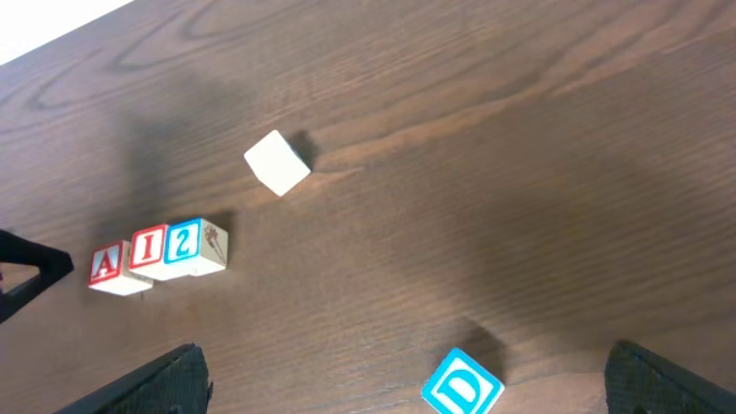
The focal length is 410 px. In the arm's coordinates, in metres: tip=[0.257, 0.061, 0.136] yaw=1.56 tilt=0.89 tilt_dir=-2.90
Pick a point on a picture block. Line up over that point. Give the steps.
Picture block: at (114, 279)
Going straight down, the gripper lands at: (470, 393)
Error right in the image ≈ -0.247 m
Error up in the image ≈ 0.073 m
Image right, in the arm's axes = (cos(yaw), sin(yaw)) = (cos(1.56), sin(1.56)) = (0.011, 1.000)
Image up, in the arm's axes = (-sin(yaw), cos(yaw)) = (-1.000, 0.011)
Move = error right × image right + error up × image up = -0.247 × (0.011, 1.000) + 0.073 × (-1.000, 0.011) = (-0.076, -0.246) m
New position = tip + move = (0.257, 0.061) + (-0.076, -0.246) = (0.181, -0.185) m
Length of the move = √((-0.076)² + (-0.246)²) = 0.257 m
Lined up to begin with (within 0.02 m)? 0.257 ≥ 0.02, so no
